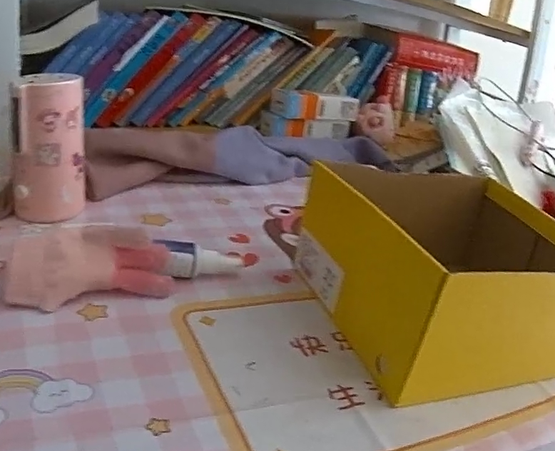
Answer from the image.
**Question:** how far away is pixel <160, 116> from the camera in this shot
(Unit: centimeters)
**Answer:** 82.3cm.

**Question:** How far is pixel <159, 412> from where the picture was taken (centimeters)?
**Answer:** 32.8cm.

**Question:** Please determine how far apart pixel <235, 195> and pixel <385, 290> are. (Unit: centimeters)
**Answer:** 35.3cm.

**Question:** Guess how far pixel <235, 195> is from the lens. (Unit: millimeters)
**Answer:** 705mm.

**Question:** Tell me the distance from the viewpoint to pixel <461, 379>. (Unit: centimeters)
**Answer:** 38.5cm.

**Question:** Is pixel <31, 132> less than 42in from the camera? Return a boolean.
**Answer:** True

